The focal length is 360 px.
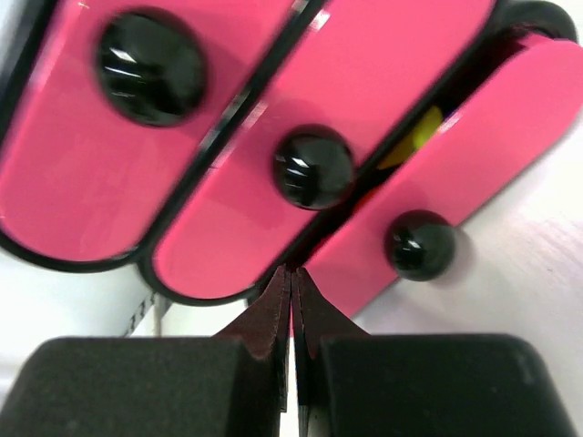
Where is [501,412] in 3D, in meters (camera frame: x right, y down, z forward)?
(0.017, 0.016, 0.030)

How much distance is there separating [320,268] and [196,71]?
0.099 m

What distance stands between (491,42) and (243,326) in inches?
5.24

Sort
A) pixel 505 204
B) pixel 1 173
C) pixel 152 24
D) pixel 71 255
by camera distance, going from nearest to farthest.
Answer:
pixel 152 24 → pixel 1 173 → pixel 71 255 → pixel 505 204

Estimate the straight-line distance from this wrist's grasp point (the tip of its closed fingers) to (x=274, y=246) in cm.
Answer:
2.1

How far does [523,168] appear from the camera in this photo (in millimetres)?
165

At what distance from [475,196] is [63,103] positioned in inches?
6.31

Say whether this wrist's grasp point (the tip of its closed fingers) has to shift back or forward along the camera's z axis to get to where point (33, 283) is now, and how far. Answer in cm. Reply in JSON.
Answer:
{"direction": "forward", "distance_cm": 30.8}

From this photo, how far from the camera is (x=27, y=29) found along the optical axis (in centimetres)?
9.7

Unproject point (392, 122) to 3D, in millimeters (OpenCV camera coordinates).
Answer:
(37, -39, 139)

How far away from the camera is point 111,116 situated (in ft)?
0.368

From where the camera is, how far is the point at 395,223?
15.2cm

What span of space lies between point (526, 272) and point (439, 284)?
0.039 meters

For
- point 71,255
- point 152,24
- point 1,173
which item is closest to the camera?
point 152,24

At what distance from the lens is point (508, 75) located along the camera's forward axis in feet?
0.419

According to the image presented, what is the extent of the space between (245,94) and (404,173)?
6.9 cm

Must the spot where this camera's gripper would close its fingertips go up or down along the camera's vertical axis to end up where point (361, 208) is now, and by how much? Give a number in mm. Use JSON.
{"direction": "up", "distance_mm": 27}

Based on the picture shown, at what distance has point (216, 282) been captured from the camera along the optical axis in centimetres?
16.9

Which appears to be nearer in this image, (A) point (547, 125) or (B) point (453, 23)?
(B) point (453, 23)

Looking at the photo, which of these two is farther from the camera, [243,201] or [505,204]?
[505,204]

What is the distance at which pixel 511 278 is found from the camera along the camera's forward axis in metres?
0.151

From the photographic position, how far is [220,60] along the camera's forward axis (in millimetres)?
111

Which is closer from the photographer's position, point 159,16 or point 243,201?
point 159,16

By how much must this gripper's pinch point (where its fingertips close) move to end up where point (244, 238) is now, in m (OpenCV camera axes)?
(-0.020, -0.015, 0.007)

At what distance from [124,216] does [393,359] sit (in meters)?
0.128

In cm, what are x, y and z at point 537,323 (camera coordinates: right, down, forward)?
(9.3, 3.9, 13.7)

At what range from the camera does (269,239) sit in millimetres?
161
